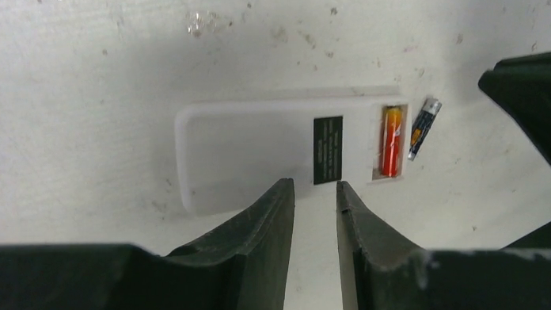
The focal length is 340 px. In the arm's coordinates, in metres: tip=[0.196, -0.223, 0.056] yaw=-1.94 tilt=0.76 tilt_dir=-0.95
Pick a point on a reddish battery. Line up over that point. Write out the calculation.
Reddish battery: at (392, 112)
Where the gripper would land: (289, 164)
Offset right in the picture ≈ 0.065 m
Offset up in the picture ≈ 0.022 m
Picture right, in the arm's axes = (cos(yaw), sin(yaw)) = (cos(-1.94), sin(-1.94)) = (-0.361, -0.933)
Picture up, in the arm's axes = (-sin(yaw), cos(yaw)) = (0.933, -0.361)
Move = offset right × picture right + offset up × picture up = 0.065 × (-0.361, -0.933) + 0.022 × (0.933, -0.361) = (-0.003, -0.069) m
New position = tip + move = (0.196, -0.223) + (-0.003, -0.069) = (0.193, -0.292) m
Length of the move = √((-0.003)² + (-0.069)²) = 0.069 m
Lined up to begin with (within 0.02 m)? 0.069 ≥ 0.02, so no
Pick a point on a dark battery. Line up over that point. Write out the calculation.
Dark battery: at (432, 106)
Where the gripper would land: (289, 164)
Offset right in the picture ≈ 0.102 m
Offset up in the picture ≈ 0.022 m
Picture right, in the arm's axes = (cos(yaw), sin(yaw)) = (cos(-1.94), sin(-1.94)) = (-0.361, -0.933)
Picture up, in the arm's axes = (-sin(yaw), cos(yaw)) = (0.933, -0.361)
Move = offset right × picture right + offset up × picture up = 0.102 × (-0.361, -0.933) + 0.022 × (0.933, -0.361) = (-0.016, -0.103) m
New position = tip + move = (0.196, -0.223) + (-0.016, -0.103) = (0.180, -0.326) m
Length of the move = √((-0.016)² + (-0.103)²) = 0.104 m
Lined up to begin with (within 0.02 m)? 0.104 ≥ 0.02, so no
